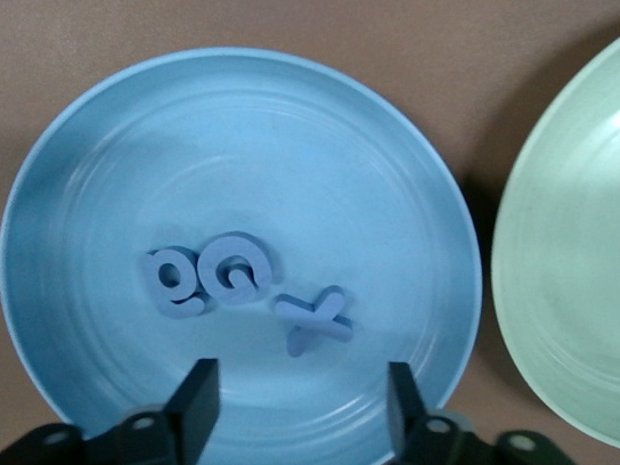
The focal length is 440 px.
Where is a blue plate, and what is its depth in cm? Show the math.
Pixel: (202, 145)
Edge pixels: (28, 155), (456, 383)
Span in pixels = √((456 - 28)² + (383 - 155)²) = 485 px
True span ≈ 19.6 cm
Depth = focal length · true span / span in pixels = 440 · 19.6 / 485 = 17.8 cm
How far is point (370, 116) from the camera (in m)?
0.170
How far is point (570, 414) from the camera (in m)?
0.193
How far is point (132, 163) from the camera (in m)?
0.185
